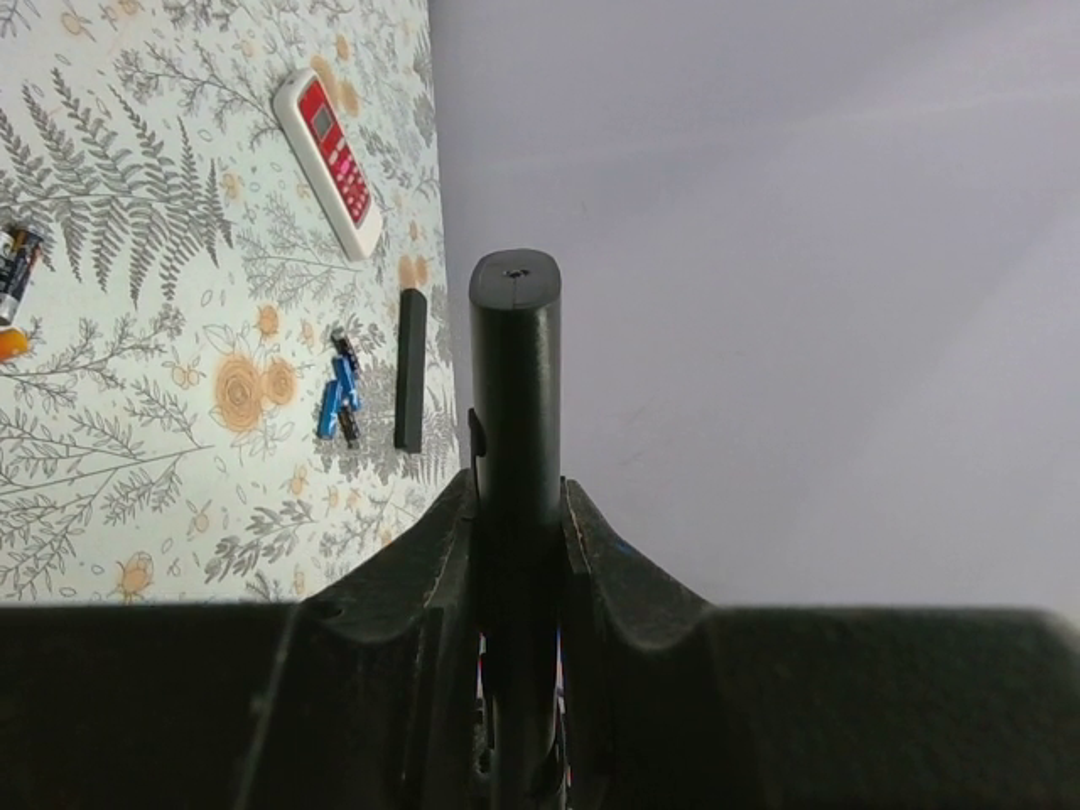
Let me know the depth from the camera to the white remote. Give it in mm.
434 mm
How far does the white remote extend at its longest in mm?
131 mm
